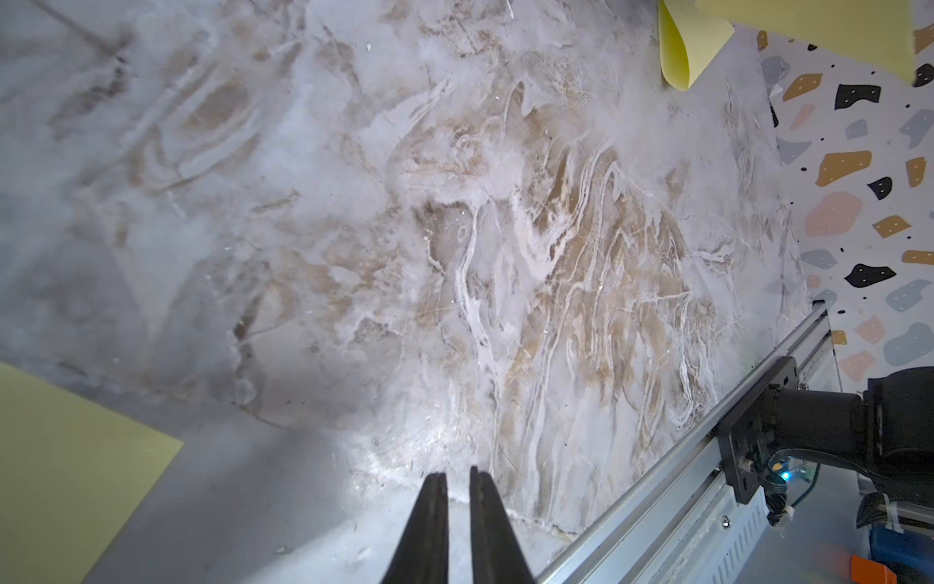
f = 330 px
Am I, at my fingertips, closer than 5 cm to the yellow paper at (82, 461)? No
